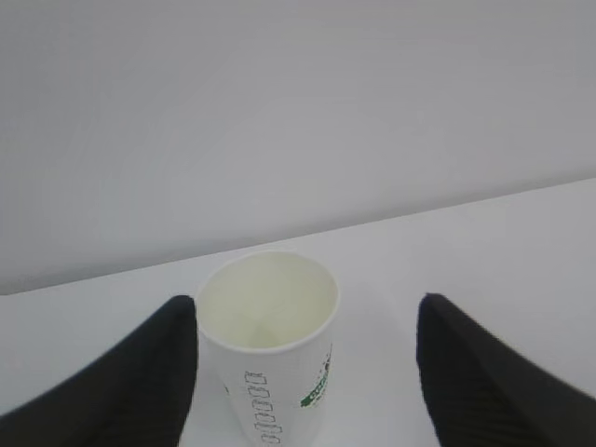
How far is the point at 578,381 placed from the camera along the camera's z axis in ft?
1.176

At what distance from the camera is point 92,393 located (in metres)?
0.074

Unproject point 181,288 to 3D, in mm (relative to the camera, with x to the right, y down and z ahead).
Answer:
(-130, 84, 497)

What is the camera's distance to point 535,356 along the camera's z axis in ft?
1.248

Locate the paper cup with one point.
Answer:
[267,344]

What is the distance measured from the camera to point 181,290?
0.494m

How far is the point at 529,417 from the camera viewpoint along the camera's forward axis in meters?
0.069

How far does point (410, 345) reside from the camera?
39.8 centimetres

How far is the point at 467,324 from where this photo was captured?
0.097 meters

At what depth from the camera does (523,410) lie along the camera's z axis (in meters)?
0.070
